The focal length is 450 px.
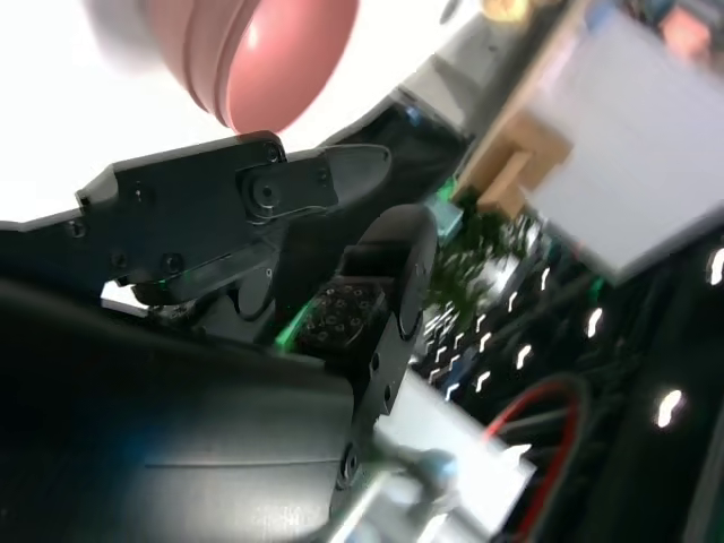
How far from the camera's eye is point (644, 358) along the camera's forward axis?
11.865 feet

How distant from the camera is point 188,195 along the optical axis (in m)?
0.081

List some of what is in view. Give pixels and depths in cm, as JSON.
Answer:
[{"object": "pink bowls", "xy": [260, 57], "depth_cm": 32.7}]

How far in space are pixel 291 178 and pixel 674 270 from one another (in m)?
4.782

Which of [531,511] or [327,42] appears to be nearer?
[327,42]

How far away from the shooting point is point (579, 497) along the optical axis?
3282mm

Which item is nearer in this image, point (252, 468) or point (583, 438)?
point (252, 468)

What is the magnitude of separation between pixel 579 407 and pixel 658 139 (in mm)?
2741

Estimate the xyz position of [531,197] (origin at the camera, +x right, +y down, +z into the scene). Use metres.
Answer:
(0.884, -0.409, 2.369)

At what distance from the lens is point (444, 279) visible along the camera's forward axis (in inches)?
147.80

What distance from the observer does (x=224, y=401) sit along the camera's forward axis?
0.066 m

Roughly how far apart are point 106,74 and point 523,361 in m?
5.271

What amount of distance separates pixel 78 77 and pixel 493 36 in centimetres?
173.8

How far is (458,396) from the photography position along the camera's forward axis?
5.397m

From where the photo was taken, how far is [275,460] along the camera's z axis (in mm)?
74

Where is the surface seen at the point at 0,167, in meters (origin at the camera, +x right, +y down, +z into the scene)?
(-0.202, -0.059, 0.245)

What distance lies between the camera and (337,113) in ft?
1.944

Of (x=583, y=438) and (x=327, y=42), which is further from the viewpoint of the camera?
(x=583, y=438)
